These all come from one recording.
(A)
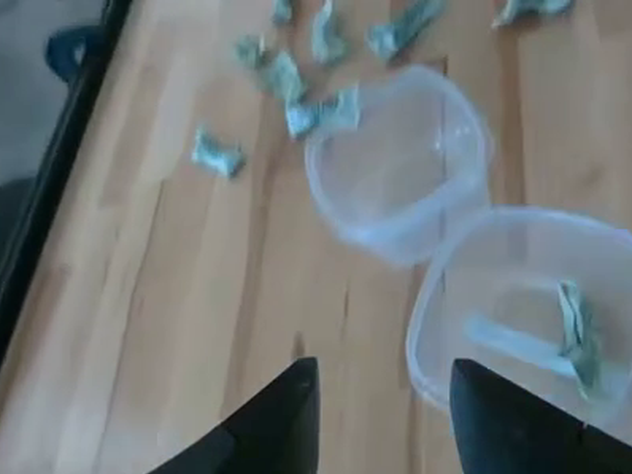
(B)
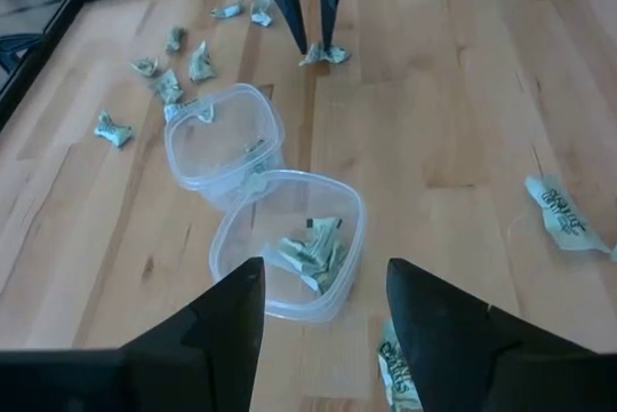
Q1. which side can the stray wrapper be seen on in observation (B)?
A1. Right.

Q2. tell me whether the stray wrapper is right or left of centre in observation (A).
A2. Left.

